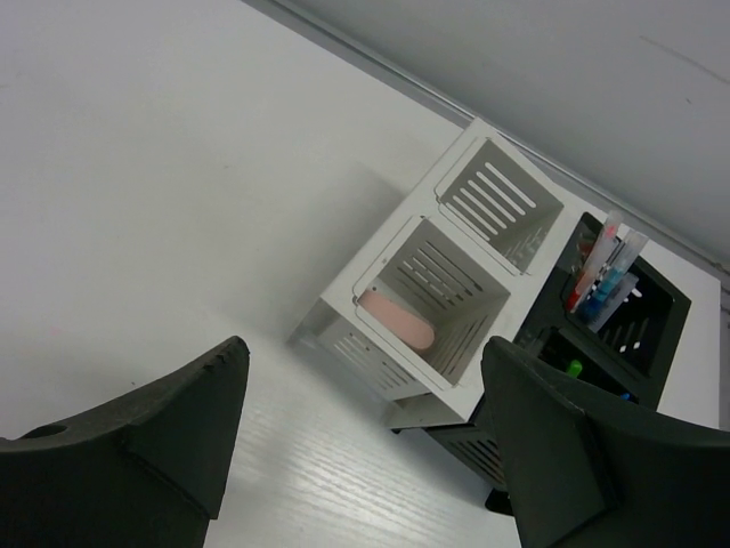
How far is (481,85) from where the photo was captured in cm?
52.3

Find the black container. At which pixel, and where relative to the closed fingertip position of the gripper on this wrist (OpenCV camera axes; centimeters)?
(639, 331), offset (20.5, 1.8, 18.8)

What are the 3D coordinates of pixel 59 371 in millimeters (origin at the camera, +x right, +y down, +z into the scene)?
(-209, 64, 299)

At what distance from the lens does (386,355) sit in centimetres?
24.9

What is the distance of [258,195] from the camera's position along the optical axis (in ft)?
1.277

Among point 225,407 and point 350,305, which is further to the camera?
point 350,305

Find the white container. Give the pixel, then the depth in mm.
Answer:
[457,262], 291 mm

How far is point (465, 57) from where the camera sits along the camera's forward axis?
0.503 metres

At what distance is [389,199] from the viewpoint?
43.3 centimetres

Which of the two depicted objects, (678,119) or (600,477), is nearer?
(600,477)

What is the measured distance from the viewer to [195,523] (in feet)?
0.333

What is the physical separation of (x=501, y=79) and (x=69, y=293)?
1.562ft

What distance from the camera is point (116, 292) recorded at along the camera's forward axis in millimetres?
327

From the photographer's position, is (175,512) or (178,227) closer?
(175,512)

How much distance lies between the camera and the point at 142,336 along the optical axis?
0.322 meters

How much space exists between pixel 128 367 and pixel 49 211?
13.3cm

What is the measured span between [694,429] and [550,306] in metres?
0.226

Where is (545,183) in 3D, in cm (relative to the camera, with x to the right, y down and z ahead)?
(12.8, -6.8, 32.6)

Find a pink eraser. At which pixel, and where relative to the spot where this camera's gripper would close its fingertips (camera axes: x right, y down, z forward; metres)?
(397,320), offset (0.021, 0.008, 0.177)

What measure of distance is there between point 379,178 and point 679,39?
311 mm
